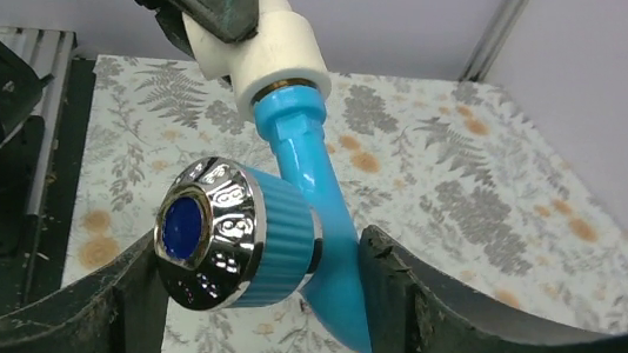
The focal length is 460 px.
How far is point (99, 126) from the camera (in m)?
0.572
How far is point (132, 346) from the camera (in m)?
0.102
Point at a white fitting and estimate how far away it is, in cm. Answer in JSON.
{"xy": [282, 52], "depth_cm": 16.6}
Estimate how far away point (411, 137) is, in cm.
68.2
